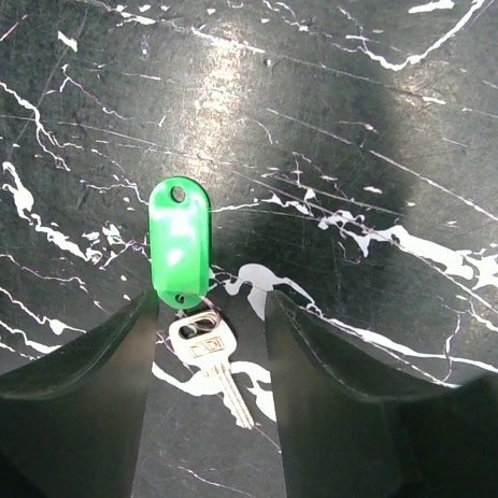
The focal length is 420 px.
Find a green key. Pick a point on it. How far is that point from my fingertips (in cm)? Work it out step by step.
Where the fingertips would meet: pixel (210, 300), depth: about 14.9 cm
Green key: pixel (179, 202), depth: about 15.0 cm
Forward = object depth - fingertip depth = 15.0 - 14.9 = 0.1 cm
Right of the fingertips: about -1.1 cm
Down from the fingertips: about -3.4 cm
Straight-line distance = sqrt(forward^2 + right^2 + down^2) = sqrt(0.1^2 + (-1.1)^2 + (-3.4)^2) = 3.6 cm
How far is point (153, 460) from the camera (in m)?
0.191
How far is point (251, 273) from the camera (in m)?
0.151
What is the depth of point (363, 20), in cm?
11.9
